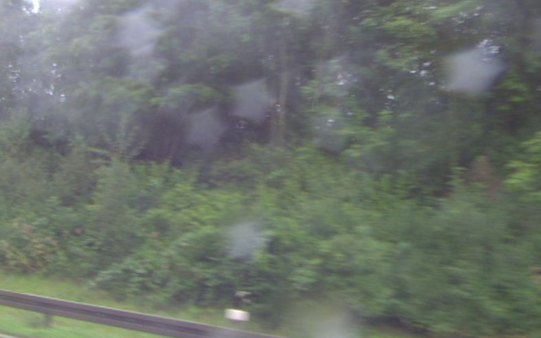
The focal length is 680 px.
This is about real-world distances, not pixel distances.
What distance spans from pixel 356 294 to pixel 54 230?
9.77m

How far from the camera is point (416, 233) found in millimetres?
15925

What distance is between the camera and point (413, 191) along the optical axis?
66.0 ft

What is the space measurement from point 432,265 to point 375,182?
12.1 feet

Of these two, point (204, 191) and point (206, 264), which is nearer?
point (206, 264)

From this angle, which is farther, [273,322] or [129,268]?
[129,268]

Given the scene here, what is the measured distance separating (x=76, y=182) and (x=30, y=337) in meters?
10.3

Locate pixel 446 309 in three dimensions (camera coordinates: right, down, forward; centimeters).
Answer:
(358, 277, 1424)

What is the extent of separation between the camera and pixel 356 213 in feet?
52.2

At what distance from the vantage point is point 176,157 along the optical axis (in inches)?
1004

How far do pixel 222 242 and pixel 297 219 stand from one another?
195cm

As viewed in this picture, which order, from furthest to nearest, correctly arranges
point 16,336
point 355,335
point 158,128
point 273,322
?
point 158,128, point 273,322, point 355,335, point 16,336

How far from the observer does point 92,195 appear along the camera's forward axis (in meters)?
21.5

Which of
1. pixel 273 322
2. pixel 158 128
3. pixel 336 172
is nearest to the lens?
pixel 273 322

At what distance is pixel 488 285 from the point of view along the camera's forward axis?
1448 cm

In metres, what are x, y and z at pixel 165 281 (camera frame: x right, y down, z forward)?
(-2.70, 2.79, 17.30)

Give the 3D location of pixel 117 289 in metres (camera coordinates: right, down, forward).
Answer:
(-4.11, 3.09, 17.78)

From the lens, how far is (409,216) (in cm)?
1657

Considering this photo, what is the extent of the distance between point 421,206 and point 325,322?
20.1ft

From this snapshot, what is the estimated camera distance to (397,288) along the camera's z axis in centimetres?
1465

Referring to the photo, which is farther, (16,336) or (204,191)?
(204,191)

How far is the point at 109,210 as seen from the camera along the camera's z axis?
18809 mm

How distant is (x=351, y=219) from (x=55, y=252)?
8.99 metres
